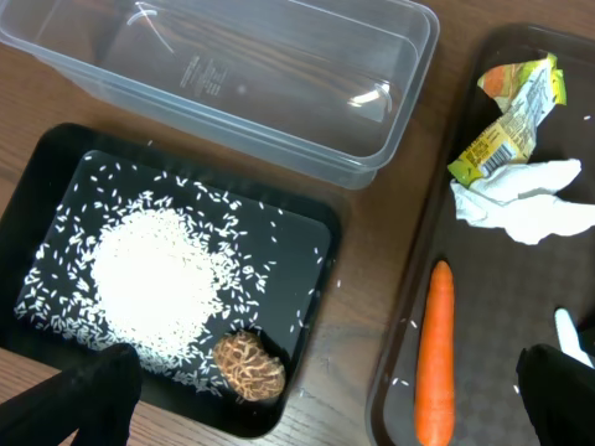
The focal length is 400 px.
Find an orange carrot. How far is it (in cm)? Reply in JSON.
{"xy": [435, 416], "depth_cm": 30.0}
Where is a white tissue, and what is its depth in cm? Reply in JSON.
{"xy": [510, 202], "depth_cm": 32.7}
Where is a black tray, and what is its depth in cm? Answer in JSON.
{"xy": [246, 420], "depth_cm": 32.0}
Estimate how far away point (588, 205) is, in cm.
35.5
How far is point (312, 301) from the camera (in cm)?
34.5
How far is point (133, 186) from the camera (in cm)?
37.1
